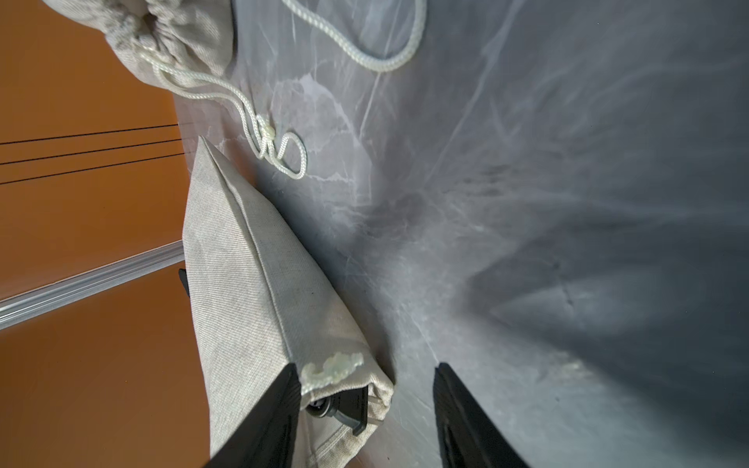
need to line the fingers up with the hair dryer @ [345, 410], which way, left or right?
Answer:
left
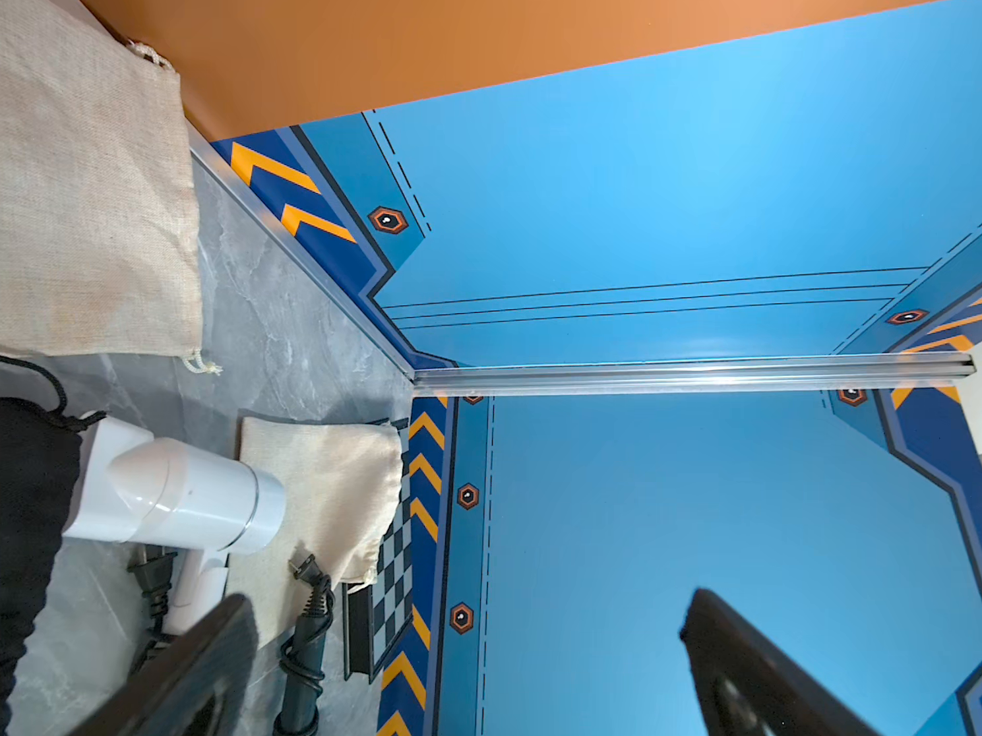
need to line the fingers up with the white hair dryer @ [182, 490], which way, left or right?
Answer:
left
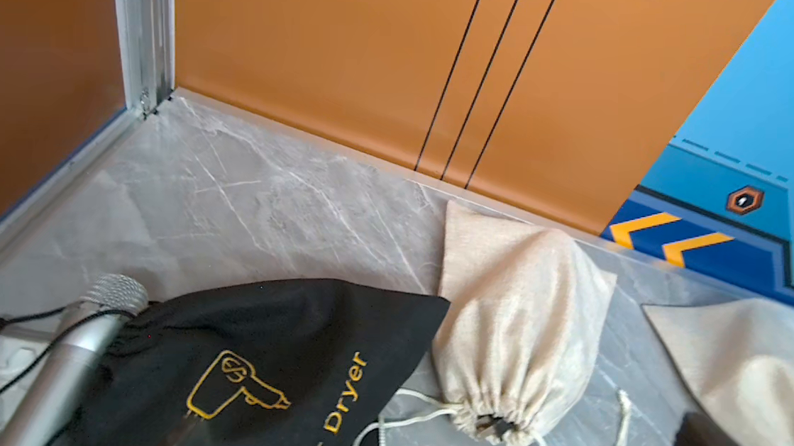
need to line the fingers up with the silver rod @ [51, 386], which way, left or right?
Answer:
left
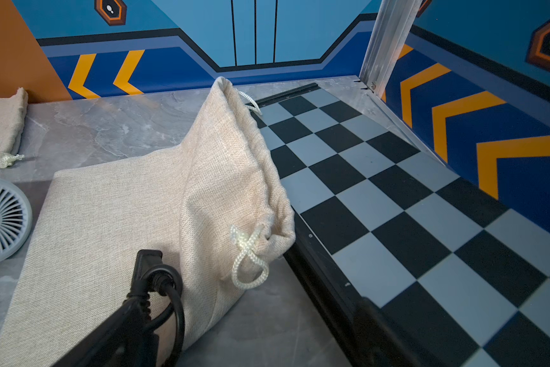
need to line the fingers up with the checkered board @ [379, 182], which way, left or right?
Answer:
right
